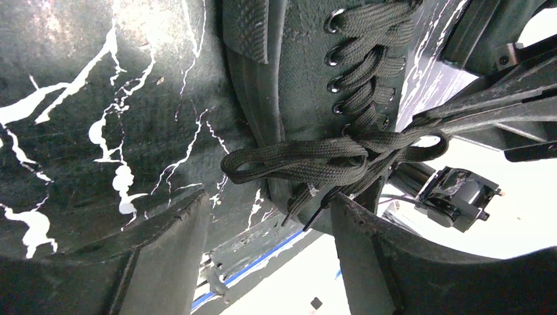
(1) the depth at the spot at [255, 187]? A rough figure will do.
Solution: 8 inches, roughly.
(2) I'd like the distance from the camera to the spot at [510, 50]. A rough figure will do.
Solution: It's 7 inches away.
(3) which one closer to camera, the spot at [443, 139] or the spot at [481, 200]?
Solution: Looks like the spot at [443, 139].
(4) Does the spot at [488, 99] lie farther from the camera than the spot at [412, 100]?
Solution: no
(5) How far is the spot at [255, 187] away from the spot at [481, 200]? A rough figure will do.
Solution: roughly 14 inches
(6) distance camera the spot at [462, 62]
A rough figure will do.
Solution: Approximately 13 inches.
